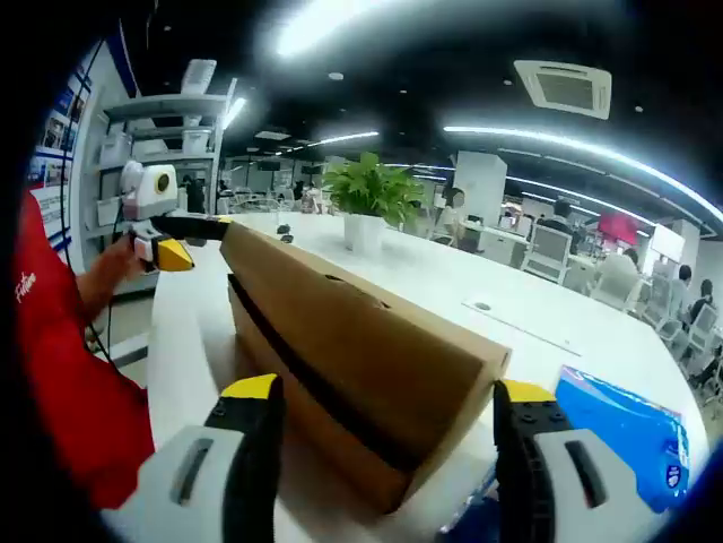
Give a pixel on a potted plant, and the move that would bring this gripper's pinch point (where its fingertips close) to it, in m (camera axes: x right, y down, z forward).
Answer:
[373, 198], offset (-0.033, -0.295, 0.584)

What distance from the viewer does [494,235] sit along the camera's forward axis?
9.842ft

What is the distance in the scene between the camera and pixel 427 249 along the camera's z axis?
3.432 feet

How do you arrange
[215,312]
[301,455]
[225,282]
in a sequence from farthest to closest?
[225,282]
[215,312]
[301,455]

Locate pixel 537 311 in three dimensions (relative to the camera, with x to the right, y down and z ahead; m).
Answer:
(0.410, 0.094, 0.520)

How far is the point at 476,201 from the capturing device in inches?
185.29

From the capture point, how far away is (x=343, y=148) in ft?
15.827

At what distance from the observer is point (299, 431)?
16.9cm

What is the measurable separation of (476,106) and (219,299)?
3576mm

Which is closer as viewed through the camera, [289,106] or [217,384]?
[217,384]

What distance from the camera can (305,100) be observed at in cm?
305.1

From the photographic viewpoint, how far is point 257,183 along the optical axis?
15.575 feet

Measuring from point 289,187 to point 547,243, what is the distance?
5167 mm

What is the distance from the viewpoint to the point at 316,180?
497.9 cm

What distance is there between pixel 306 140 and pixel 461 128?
3403 millimetres

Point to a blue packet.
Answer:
[627,430]

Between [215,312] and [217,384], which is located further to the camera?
[215,312]

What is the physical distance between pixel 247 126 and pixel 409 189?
194.48 inches

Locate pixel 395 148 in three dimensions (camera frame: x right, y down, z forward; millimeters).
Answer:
(346, -2797, 4710)
